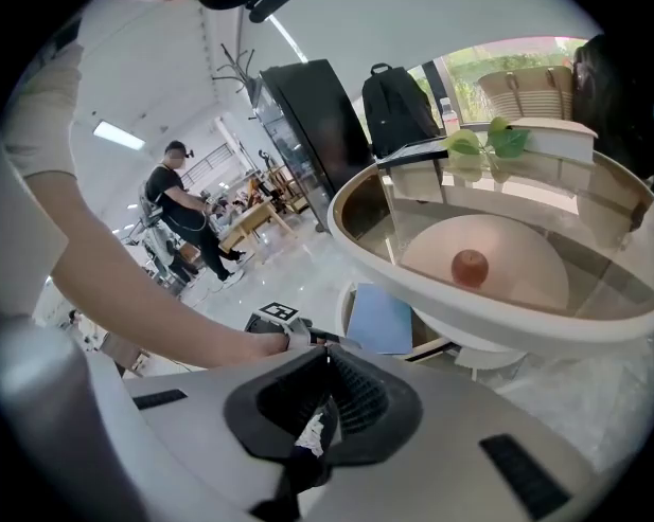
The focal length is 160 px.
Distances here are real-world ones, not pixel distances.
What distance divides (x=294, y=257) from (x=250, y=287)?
1.609 ft

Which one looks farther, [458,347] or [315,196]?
[315,196]

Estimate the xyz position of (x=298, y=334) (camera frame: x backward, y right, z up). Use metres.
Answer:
(-0.204, -0.039, -0.100)

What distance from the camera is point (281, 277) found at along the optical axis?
3.959 feet

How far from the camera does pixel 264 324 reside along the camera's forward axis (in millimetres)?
218

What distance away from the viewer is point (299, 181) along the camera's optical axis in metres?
1.061

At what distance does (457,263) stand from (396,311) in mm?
181

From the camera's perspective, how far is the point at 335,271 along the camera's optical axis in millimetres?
933

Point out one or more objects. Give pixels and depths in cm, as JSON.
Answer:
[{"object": "red apple", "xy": [470, 267], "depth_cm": 25.3}]

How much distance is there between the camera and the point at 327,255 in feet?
3.658

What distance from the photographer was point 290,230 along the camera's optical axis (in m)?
1.631

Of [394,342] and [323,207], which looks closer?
[394,342]

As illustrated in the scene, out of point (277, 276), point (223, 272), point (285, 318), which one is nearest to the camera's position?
point (285, 318)

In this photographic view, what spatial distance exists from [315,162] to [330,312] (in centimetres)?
76.6

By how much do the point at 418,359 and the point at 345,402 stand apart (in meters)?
0.342

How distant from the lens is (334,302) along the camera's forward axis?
2.504ft

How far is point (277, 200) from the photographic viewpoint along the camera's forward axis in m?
2.766

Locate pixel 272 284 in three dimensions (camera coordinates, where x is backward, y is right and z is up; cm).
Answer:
(-119.7, -42.1, -18.0)
